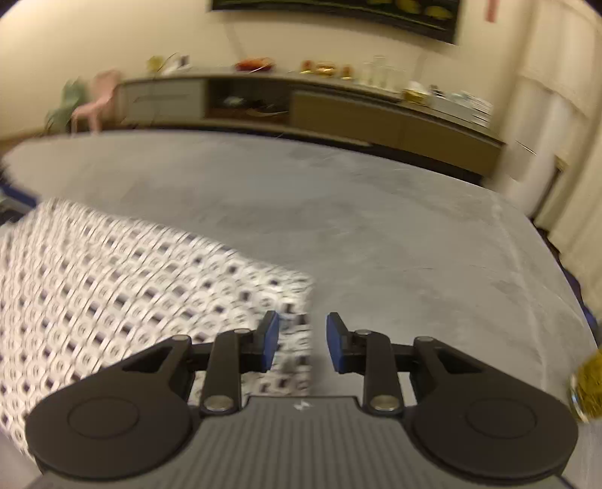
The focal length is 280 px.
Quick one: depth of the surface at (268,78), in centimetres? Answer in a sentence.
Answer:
In this image, the depth of the surface at (268,78) is roughly 142.0 centimetres.
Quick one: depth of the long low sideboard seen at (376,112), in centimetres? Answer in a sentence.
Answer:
In this image, the depth of the long low sideboard seen at (376,112) is roughly 130.8 centimetres.
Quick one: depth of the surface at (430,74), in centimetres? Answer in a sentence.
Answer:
In this image, the depth of the surface at (430,74) is roughly 134.5 centimetres.
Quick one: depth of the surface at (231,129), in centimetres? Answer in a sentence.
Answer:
In this image, the depth of the surface at (231,129) is roughly 161.0 centimetres.
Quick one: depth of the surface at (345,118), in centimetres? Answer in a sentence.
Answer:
In this image, the depth of the surface at (345,118) is roughly 136.8 centimetres.
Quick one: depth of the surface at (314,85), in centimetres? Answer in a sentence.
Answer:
In this image, the depth of the surface at (314,85) is roughly 137.6 centimetres.
